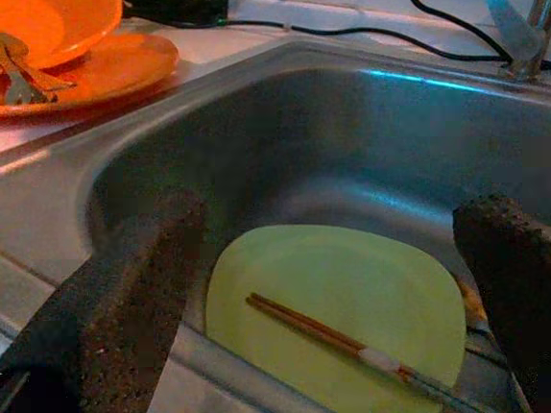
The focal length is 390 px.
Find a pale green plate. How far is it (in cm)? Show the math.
Position in the image: (336, 307)
Opposite edges: (208, 288), (464, 349)
Span in pixels = sqrt((464 - 208)**2 + (349 - 288)**2) = 263 px
Actual span ~ 22.5 cm
Distance from the camera = focal length * actual span / span in pixels = 390 * 22.5 / 263 = 33.4 cm
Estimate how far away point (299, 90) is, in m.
0.415
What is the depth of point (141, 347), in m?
0.065
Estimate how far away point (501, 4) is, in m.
0.353
